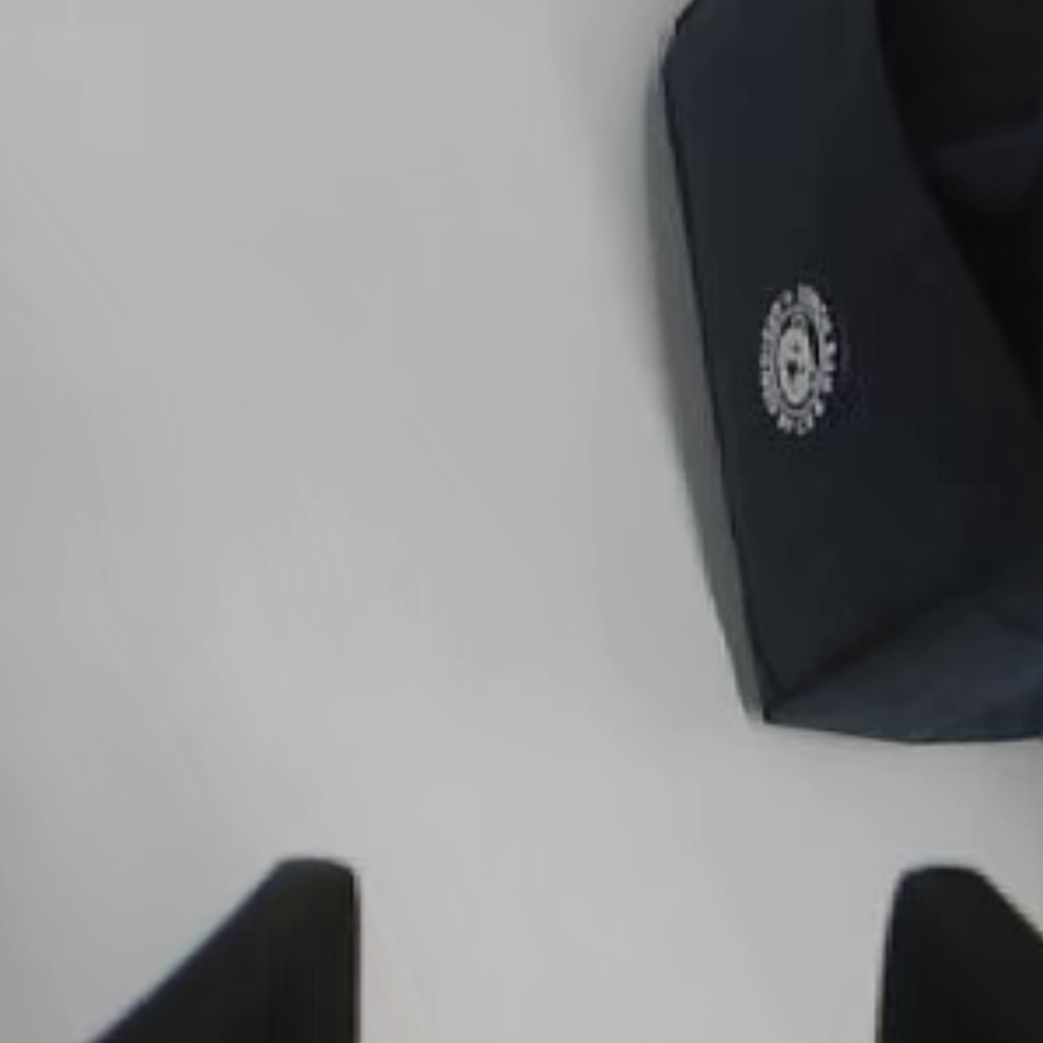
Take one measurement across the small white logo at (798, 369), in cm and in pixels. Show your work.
Real size ≈ 3.3 cm
Opposite edges: (798, 288), (798, 435)
Size in pixels = 435 - 288 = 147 px
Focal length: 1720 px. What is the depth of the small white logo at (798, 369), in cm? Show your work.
Depth = focal length · real size / size in pixels = 1720 · 3.3 / 147 = 38.6 cm
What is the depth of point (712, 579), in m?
0.429
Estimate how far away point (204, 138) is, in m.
0.472
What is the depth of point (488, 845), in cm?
38.4
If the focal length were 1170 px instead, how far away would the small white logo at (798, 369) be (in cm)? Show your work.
Depth = focal length · real size / size in pixels = 1170 · 3.3 / 147 = 26.3 cm
